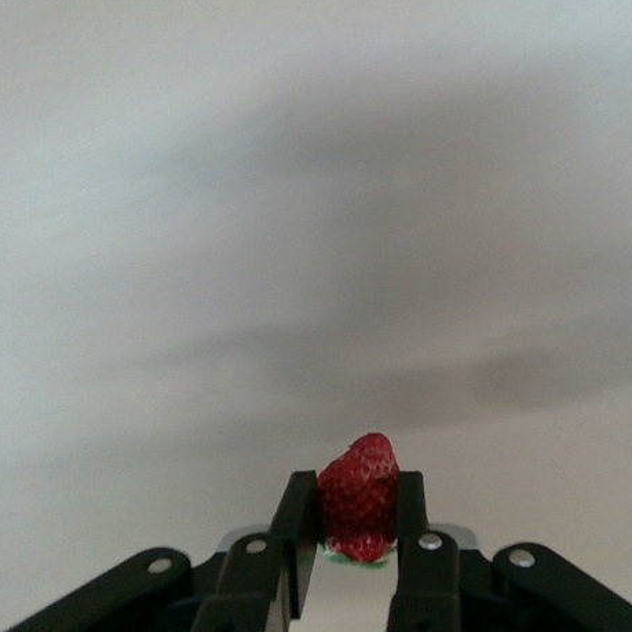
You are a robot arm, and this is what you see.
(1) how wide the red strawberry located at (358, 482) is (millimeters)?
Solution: 21
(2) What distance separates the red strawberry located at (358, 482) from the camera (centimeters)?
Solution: 15
